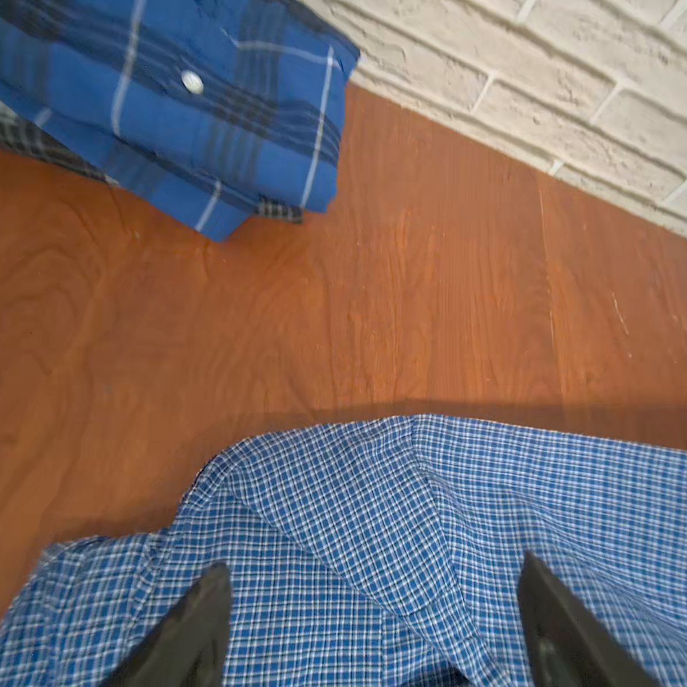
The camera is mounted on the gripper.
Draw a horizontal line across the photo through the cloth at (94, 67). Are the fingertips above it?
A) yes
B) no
B
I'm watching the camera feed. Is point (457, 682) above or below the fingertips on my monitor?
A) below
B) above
A
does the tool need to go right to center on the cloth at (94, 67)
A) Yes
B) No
B
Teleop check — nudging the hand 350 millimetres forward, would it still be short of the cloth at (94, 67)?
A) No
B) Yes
A
